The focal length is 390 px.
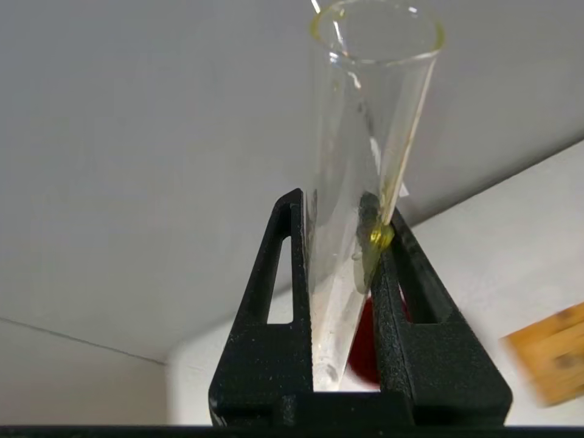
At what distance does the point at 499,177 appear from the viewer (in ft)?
1.495

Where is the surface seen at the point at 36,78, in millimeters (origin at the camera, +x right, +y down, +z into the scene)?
(-162, -89, 250)

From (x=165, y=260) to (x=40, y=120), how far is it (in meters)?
0.190

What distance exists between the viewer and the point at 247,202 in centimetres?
38.3

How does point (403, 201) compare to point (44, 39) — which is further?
point (403, 201)

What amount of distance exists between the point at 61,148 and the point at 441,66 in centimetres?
30.2

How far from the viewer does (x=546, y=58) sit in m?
0.333

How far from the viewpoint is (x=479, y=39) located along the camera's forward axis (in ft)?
0.992

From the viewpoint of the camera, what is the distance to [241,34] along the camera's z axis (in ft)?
0.844

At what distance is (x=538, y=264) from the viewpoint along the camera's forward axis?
1.275 feet

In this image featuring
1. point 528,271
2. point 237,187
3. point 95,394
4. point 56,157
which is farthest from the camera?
point 95,394

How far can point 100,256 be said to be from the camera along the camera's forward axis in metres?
0.388

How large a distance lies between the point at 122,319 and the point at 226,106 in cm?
32.0

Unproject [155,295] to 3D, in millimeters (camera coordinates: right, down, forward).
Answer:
(-160, 89, 463)

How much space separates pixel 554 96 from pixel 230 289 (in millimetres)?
410

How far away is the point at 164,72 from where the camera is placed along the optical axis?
26.5 cm

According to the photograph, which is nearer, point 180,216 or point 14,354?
point 180,216

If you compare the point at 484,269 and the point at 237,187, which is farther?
the point at 484,269

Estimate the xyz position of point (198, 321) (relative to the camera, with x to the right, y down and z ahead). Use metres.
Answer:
(-0.126, 0.138, 0.532)

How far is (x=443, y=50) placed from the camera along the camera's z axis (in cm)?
30.2

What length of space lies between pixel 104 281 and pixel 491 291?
40.4 cm

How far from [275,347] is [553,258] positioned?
407 millimetres

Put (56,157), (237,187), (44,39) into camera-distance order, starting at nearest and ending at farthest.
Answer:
(44,39) → (56,157) → (237,187)
